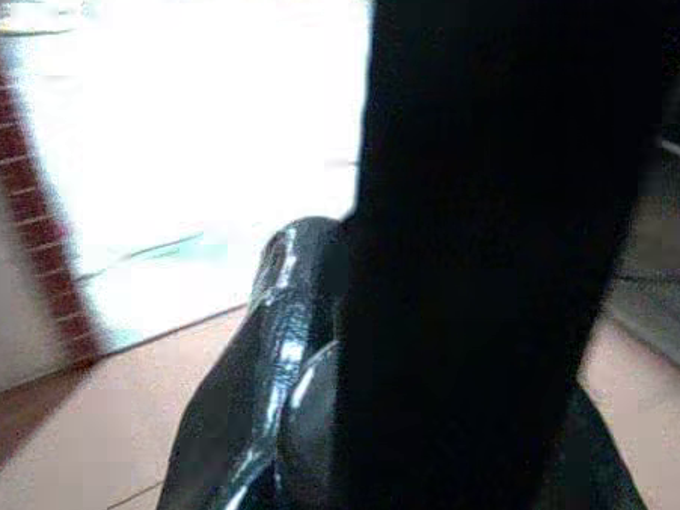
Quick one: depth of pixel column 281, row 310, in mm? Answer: 75 millimetres.
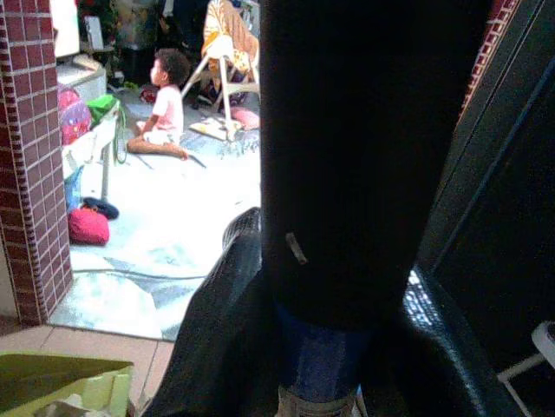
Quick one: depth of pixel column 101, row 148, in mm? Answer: 1250 millimetres.
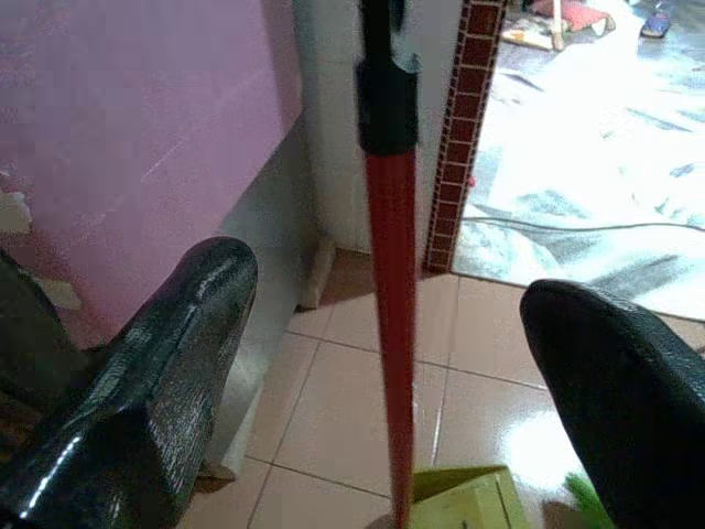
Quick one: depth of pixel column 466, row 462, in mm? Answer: 833 millimetres.
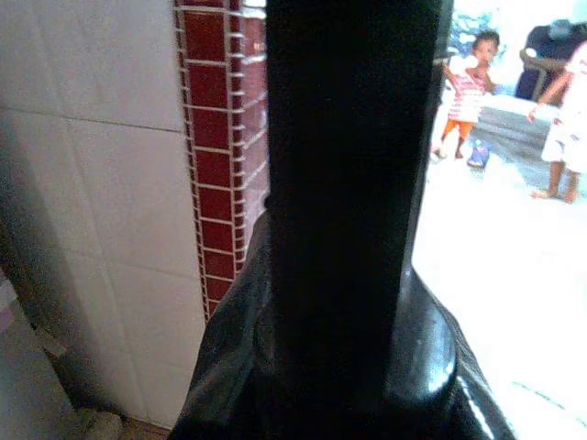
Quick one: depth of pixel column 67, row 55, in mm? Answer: 454 millimetres.
